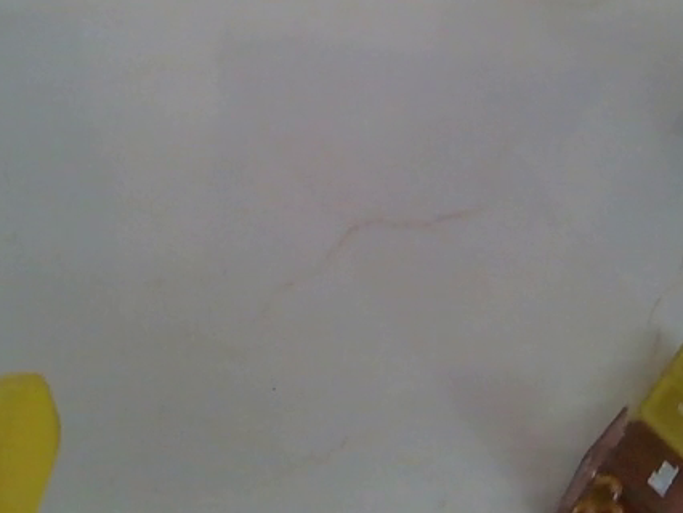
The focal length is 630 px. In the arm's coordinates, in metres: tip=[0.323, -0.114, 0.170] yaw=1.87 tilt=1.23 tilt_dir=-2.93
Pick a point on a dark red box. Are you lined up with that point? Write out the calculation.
Dark red box: pixel (632, 491)
Where the gripper would land if lowered straight down: below the image
Error right in the image ≈ 0.131 m
Error up in the image ≈ 0.035 m
Image right, in the arm's axes = (cos(yaw), sin(yaw)) = (cos(1.87), sin(1.87)) = (-0.295, 0.956)
Image up, in the arm's axes = (-sin(yaw), cos(yaw)) = (-0.956, -0.295)
Move = error right * image right + error up * image up = 0.131 * (-0.295, 0.956) + 0.035 * (-0.956, -0.295) = (-0.072, 0.115) m
Target = tip + move = (0.323, -0.114) + (-0.072, 0.115) = (0.251, 0.001) m
Distance to move = sqrt((-0.072)^2 + 0.115^2) = 0.136 m
Lined up (within 0.02 m)? 0.136 >= 0.02, so no
